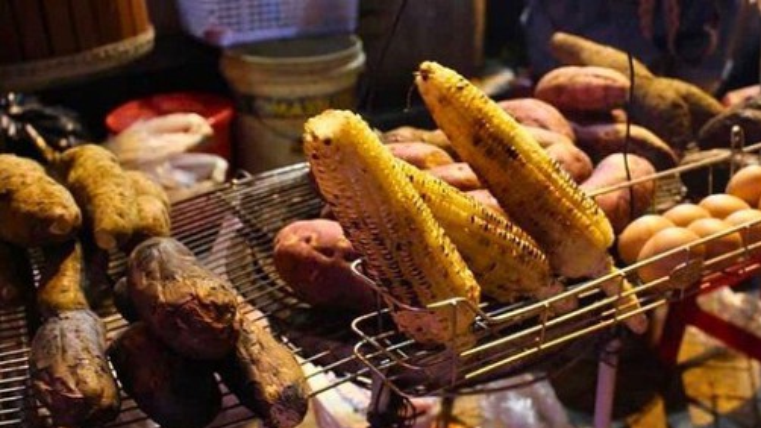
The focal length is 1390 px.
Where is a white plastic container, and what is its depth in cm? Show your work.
Location: (288, 93)
Edge pixels: (237, 141), (355, 35)
Size in pixels = sqrt((355 - 237)^2 + (141 - 35)^2) = 159 px
Actual size ≈ 25.1 cm
Distance = focal length * actual size / size in pixels = 1390 * 25.1 / 159 = 219.4 cm
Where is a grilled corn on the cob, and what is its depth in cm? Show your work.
Location: (391, 228)
Edge pixels: (319, 116), (464, 343)
Size in pixels = sqrt((464 - 319)^2 + (343 - 116)^2) = 269 px
Actual size ≈ 21.3 cm
Distance = focal length * actual size / size in pixels = 1390 * 21.3 / 269 = 110.1 cm
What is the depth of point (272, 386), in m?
1.09
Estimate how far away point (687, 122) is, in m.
1.62
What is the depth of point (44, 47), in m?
1.42
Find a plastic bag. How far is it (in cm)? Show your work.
Location: (172, 154)
Edge pixels: (119, 134), (226, 173)
Size in pixels = sqrt((226 - 119)^2 + (173 - 134)^2) = 114 px
Actual size ≈ 16.4 cm
Distance = focal length * actual size / size in pixels = 1390 * 16.4 / 114 = 200.0 cm
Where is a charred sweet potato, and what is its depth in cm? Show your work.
Location: (70, 348)
Edge pixels: (55, 248), (82, 427)
Size in pixels = sqrt((82 - 55)^2 + (427 - 248)^2) = 181 px
Actual size ≈ 14.2 cm
Distance = focal length * actual size / size in pixels = 1390 * 14.2 / 181 = 109.0 cm
